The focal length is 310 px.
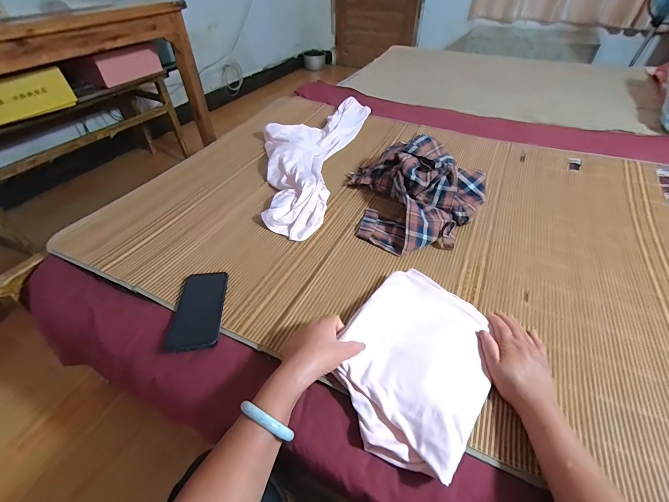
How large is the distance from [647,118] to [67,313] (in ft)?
6.078

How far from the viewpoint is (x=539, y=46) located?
2072 millimetres

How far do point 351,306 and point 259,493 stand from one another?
0.303 m

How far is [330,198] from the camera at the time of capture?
31.94 inches

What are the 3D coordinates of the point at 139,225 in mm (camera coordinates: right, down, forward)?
(-447, -58, 718)

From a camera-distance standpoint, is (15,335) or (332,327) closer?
(332,327)

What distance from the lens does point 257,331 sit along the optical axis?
1.724 feet

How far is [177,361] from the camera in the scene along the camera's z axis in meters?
0.501

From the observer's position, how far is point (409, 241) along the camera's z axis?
0.669 metres

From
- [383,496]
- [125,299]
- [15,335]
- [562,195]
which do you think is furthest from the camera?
[15,335]

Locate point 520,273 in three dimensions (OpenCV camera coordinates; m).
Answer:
(0.383, 0.046, 0.645)

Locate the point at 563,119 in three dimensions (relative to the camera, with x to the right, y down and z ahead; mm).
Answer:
(898, -515, 1228)

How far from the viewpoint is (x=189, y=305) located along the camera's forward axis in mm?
553

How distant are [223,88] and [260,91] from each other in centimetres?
53.1

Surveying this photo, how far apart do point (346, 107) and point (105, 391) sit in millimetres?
1184

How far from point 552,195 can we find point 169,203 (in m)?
1.019

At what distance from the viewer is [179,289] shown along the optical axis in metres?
0.592

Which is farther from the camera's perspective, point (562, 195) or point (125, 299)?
point (562, 195)

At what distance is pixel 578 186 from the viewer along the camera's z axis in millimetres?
883

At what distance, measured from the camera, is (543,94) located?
1.317 meters

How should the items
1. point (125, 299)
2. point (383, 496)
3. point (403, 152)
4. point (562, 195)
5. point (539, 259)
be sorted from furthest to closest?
point (562, 195) > point (403, 152) > point (539, 259) > point (125, 299) > point (383, 496)

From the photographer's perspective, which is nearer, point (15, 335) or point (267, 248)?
point (267, 248)

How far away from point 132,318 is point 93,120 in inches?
56.78
